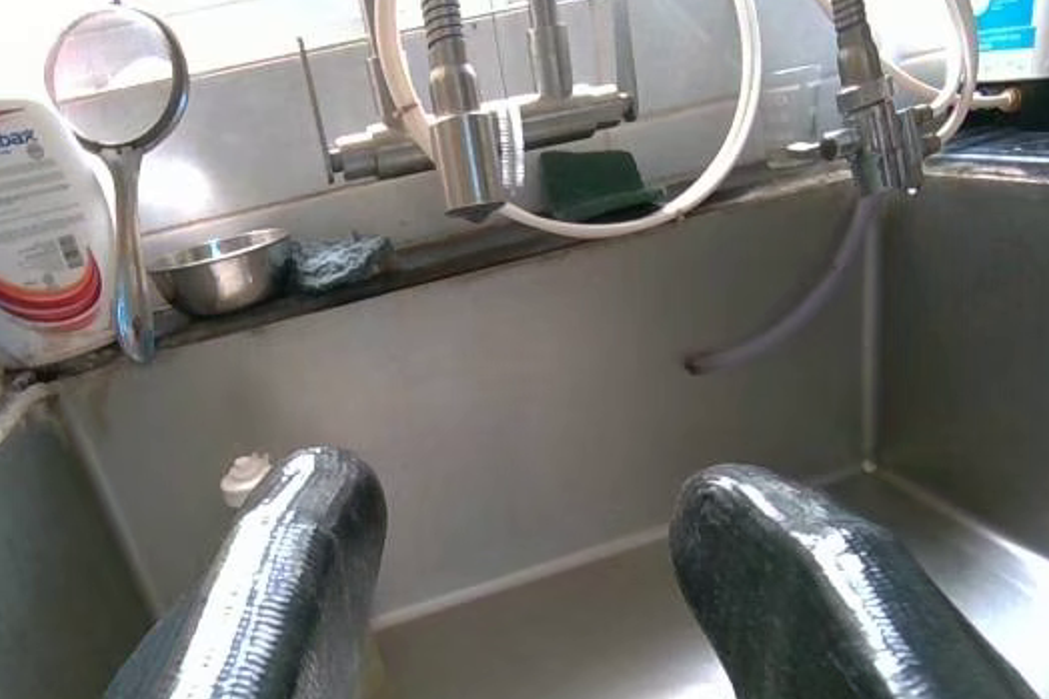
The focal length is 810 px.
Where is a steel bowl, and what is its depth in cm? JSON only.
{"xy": [217, 277], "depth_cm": 45.8}
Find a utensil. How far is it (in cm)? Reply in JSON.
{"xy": [119, 83], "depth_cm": 45.5}
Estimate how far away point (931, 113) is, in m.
0.410
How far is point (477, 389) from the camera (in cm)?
52.8
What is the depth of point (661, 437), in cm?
57.7
